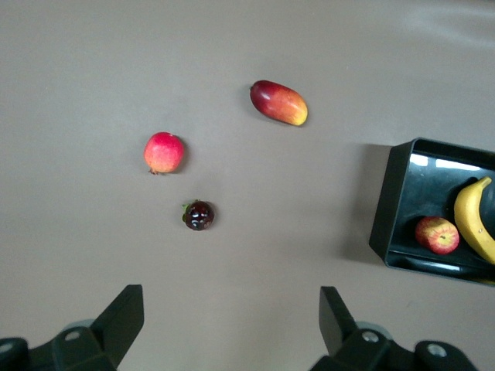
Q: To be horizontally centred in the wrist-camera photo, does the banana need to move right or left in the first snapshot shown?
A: left
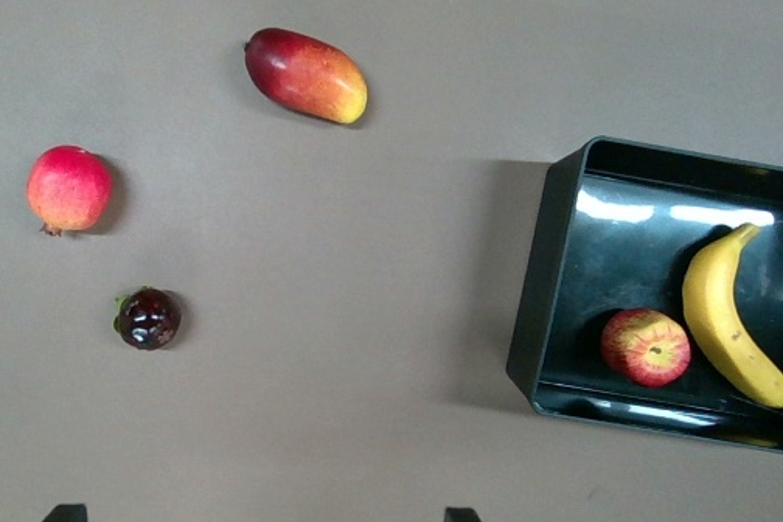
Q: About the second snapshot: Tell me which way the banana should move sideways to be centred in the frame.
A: left
